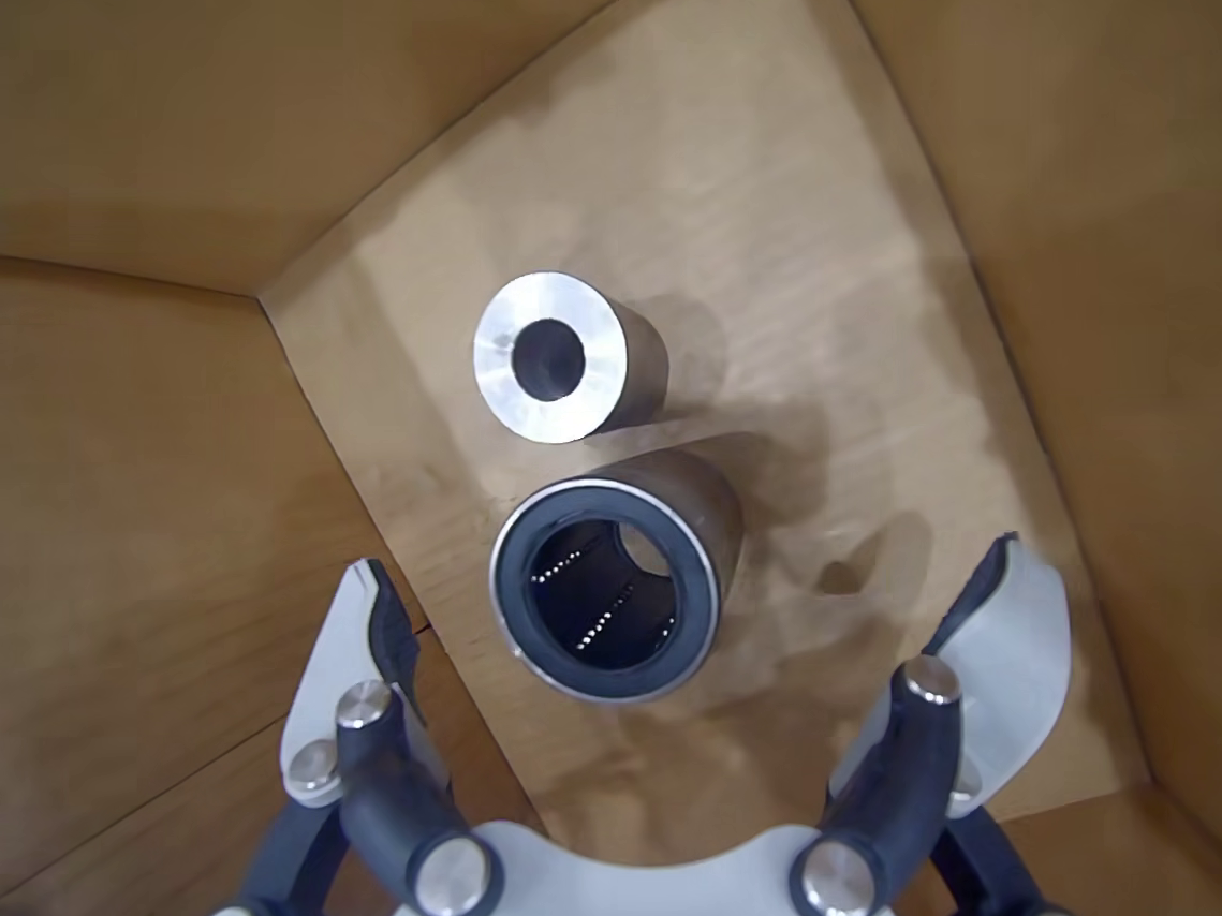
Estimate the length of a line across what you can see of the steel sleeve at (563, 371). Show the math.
Real span: about 3.7 cm
Opposite edges: (524, 437), (608, 297)
Apparent span = sqrt((608 - 524)^2 + (437 - 297)^2) = 163 px
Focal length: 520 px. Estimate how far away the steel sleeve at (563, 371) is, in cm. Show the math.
Distance = focal length * real span / apparent span = 520 * 3.7 / 163 = 11.8 cm
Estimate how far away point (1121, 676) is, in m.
0.149
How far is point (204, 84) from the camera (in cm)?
10.5
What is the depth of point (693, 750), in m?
0.189
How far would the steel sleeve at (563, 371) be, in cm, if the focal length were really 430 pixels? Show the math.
Distance = focal length * real span / apparent span = 430 * 3.7 / 163 = 9.8 cm
